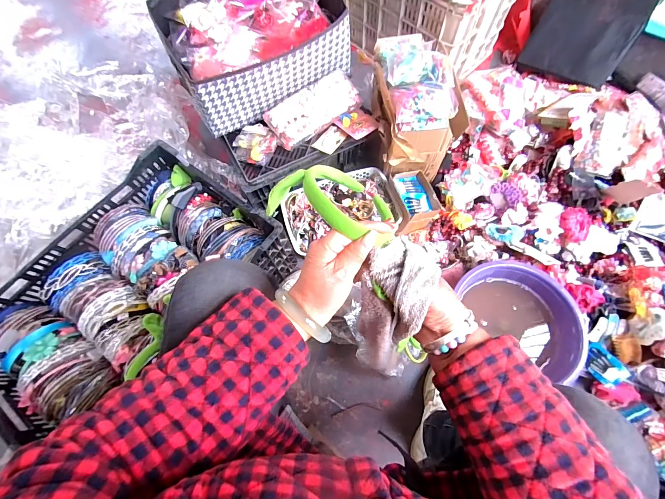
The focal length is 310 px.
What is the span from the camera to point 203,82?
63.6 cm

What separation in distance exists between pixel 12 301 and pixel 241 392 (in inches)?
28.86

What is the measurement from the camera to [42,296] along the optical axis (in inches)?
26.68

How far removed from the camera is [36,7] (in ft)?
4.452

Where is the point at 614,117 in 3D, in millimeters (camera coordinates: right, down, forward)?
(851, -398, 928)

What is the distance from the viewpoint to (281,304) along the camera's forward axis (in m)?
0.314

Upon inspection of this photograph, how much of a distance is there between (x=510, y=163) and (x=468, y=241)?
1.006ft

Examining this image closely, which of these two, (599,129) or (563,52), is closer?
(599,129)

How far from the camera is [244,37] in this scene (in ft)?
2.271

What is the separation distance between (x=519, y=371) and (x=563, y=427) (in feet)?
0.162

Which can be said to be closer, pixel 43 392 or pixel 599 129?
pixel 43 392

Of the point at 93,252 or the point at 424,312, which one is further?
the point at 93,252

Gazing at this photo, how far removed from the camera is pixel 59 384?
604 millimetres

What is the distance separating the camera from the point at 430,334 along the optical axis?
318 mm

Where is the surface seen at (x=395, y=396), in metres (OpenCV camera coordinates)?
(0.148, 0.348, 0.727)

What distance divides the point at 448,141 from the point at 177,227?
67.1 cm

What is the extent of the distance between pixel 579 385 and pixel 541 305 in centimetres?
19.8

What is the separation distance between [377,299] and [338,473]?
0.161m

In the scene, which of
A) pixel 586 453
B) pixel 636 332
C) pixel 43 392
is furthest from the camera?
pixel 636 332

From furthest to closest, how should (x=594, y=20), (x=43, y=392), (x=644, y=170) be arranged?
1. (x=594, y=20)
2. (x=644, y=170)
3. (x=43, y=392)

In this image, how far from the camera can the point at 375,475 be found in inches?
9.11

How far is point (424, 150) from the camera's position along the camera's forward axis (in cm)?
75.2

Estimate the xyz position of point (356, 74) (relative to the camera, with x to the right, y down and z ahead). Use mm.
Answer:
(90, -652, 1145)
